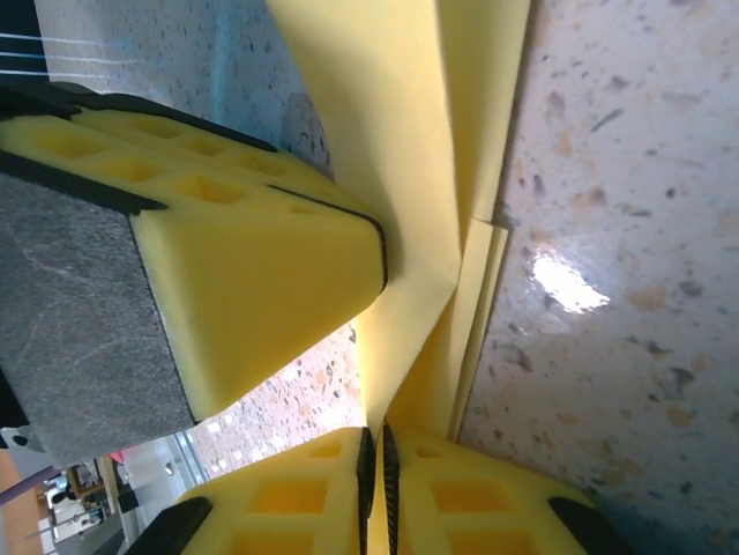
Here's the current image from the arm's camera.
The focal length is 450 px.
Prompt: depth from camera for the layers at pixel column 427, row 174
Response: Roughly 7.2 cm from the viewpoint.

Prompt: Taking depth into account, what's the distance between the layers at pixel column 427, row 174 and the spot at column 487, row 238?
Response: It's about 1.4 cm.

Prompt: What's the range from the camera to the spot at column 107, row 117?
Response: Close to 8.8 cm.

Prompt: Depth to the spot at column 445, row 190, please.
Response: Around 7.0 cm.

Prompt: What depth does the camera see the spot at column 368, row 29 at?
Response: 7.2 cm from the camera.

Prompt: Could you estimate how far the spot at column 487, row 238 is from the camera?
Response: About 6.7 cm.

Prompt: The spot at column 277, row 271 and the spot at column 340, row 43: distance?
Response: 4.2 cm or so.

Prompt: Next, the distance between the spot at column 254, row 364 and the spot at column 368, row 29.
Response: Estimated: 5.7 cm.

